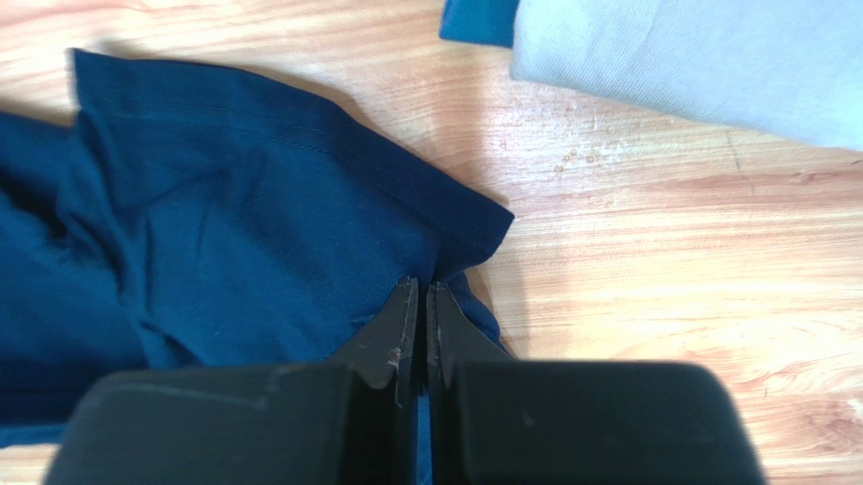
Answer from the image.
From the camera's view, does the blue cloth at (477, 21) sit left or right of the gripper? Right.
Can you tell me if the navy cloth at (220, 219) is right or left of the blue cloth at (477, 21) in this shot? Left.
Relative to where the navy cloth at (220, 219) is in the frame, is the blue cloth at (477, 21) up or down? Up.
